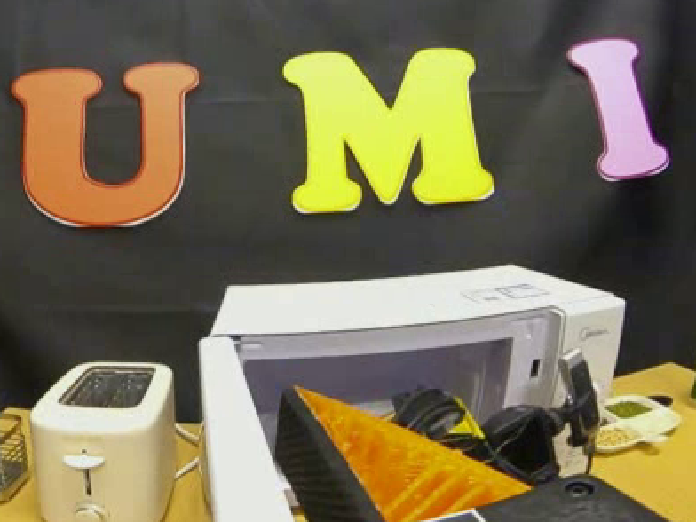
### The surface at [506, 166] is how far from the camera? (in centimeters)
89.0

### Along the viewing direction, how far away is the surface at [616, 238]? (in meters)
0.928

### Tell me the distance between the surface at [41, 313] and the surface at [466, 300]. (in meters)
0.605

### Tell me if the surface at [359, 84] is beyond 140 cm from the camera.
no

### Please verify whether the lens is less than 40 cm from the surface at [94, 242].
no

